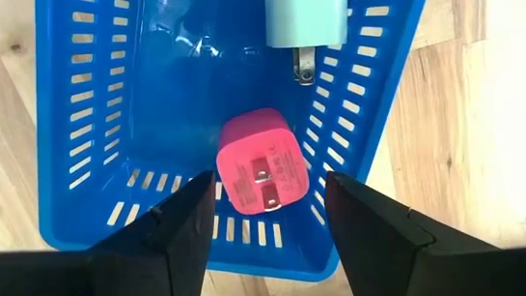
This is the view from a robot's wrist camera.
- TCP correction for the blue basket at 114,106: 2.7 inches to the left, then 0.7 inches up
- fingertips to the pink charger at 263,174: 0.8 inches
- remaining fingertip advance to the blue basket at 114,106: 1.6 inches
